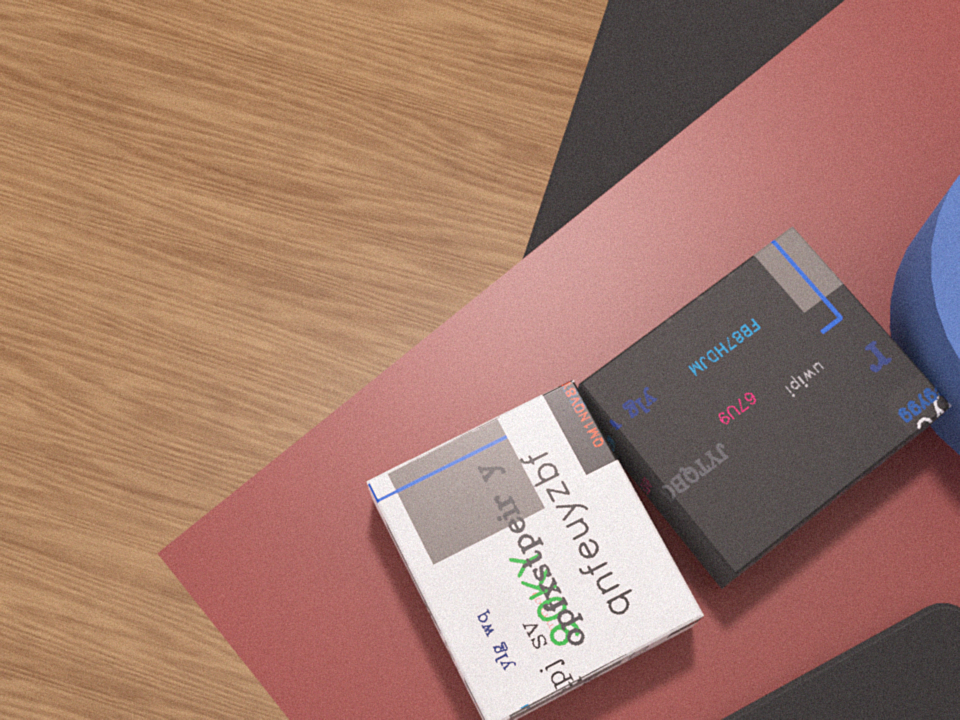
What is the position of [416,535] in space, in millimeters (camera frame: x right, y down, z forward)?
(-19, 52, 444)

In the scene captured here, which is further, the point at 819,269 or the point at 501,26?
the point at 501,26

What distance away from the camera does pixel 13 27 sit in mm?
1473

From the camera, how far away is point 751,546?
44.2 cm

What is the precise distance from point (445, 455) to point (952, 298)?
15.9cm

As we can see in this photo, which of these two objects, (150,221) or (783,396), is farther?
(150,221)

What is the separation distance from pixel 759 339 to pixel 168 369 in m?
0.98

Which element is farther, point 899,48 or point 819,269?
point 899,48

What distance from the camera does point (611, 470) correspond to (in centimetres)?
45.0

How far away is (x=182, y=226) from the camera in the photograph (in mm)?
1408

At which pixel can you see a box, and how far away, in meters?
(759,405), 0.455 meters

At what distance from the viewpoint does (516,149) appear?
1431mm

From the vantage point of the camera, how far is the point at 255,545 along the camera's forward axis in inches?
18.49

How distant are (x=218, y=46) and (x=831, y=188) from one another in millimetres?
1062

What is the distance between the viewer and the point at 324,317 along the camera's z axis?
1380 mm

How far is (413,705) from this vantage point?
45.5 cm

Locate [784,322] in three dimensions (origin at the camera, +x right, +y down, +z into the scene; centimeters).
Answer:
(9.5, -1.2, 46.3)

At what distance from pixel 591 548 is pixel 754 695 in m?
0.07
